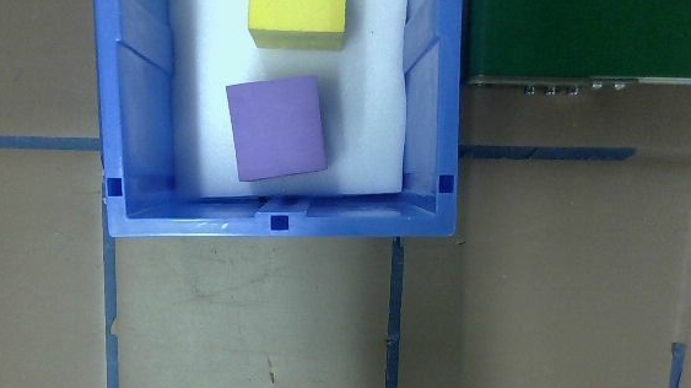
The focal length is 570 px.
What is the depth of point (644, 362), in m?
0.471
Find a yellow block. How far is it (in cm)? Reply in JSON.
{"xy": [298, 7], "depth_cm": 35.0}
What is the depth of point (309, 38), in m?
0.374
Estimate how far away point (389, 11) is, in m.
0.404
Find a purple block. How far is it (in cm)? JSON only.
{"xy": [275, 127], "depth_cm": 36.4}
